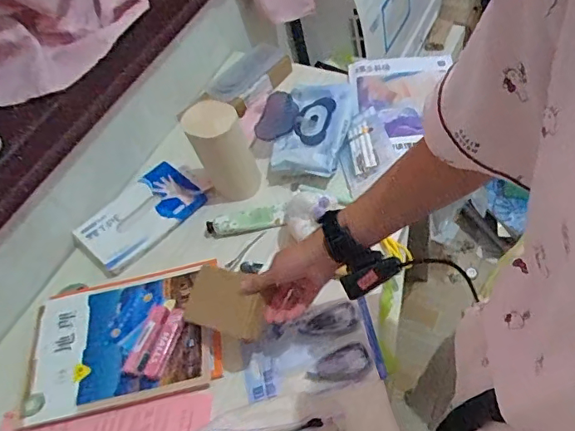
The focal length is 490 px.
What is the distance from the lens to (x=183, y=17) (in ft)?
3.04

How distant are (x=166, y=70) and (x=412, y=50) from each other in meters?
0.97

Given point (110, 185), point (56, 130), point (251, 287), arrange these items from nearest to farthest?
point (251, 287) < point (56, 130) < point (110, 185)

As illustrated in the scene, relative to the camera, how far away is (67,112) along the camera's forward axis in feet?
2.62

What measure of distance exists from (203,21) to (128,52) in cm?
18.8

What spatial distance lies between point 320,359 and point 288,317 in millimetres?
90

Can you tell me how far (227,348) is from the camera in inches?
28.19

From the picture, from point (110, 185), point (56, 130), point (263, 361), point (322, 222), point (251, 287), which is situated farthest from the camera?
point (110, 185)

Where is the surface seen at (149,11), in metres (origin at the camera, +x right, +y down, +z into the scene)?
(-0.211, -0.326, 0.844)

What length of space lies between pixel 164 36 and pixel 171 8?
0.05 metres

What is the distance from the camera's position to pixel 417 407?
1282 millimetres

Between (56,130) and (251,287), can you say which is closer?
(251,287)

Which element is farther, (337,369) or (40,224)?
(40,224)

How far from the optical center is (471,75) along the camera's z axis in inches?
12.24

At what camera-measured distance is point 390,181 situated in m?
0.51

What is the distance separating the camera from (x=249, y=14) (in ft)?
3.29

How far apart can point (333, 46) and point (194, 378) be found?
31.70 inches

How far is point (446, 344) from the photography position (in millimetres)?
1354

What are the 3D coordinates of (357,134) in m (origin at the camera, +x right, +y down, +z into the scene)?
(0.128, -0.145, 0.869)

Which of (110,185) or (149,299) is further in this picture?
(110,185)

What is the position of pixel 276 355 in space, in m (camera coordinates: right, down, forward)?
(-0.012, 0.198, 0.705)

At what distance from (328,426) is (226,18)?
2.514ft

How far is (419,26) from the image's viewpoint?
1573 millimetres
